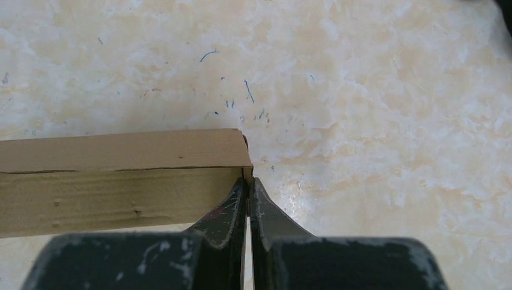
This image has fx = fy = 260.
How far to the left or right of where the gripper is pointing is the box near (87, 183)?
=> 9.1 cm left.
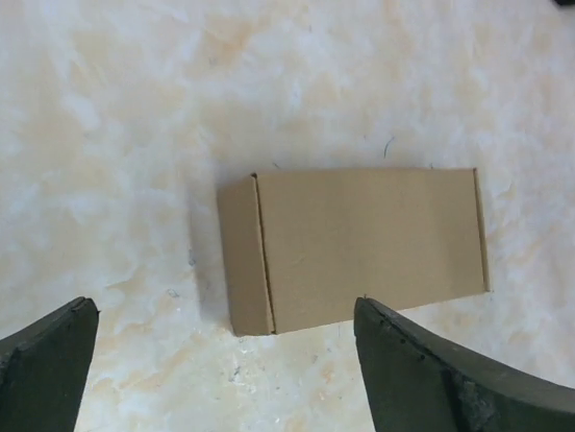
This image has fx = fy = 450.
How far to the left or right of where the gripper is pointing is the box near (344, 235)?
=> 7.1 cm right.
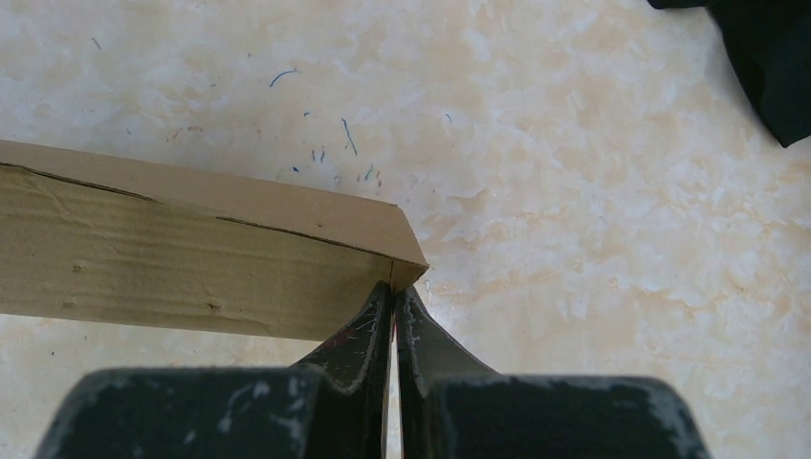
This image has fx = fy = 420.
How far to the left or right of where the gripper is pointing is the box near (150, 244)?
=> 7.9 cm left.
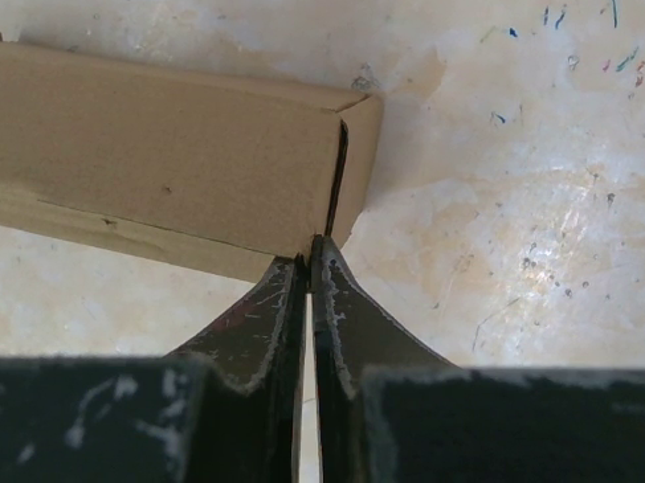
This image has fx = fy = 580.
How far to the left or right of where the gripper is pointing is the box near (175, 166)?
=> 3.5 cm left.
